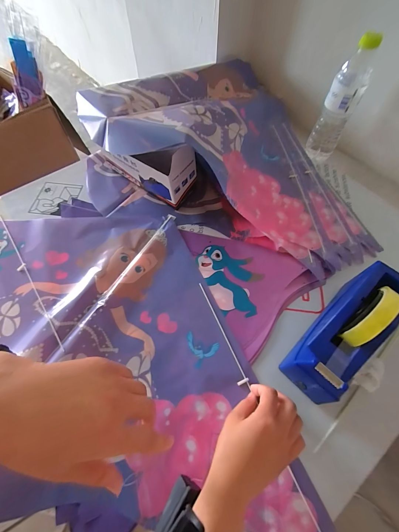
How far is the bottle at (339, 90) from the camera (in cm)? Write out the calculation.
Edges: (377, 32), (310, 159)
Real size: about 29.4 cm
Size in the image = sqrt((377 - 310)^2 + (159 - 32)^2) = 144 px
Focal length: about 240 px
Distance from the camera = focal length * real size / size in the image = 240 * 29.4 / 144 = 49.0 cm
